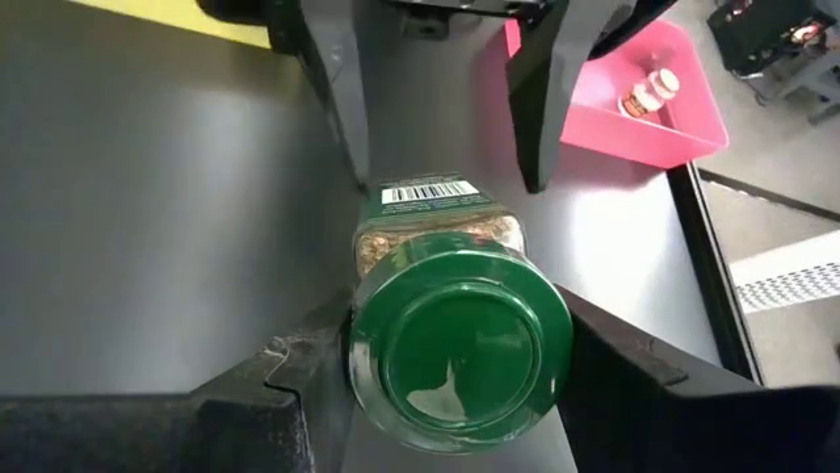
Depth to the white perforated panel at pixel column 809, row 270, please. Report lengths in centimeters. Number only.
116.6
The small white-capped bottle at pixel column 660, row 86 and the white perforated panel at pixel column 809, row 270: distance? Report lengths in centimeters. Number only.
107.0
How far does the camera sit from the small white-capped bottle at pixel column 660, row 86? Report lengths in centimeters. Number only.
50.1
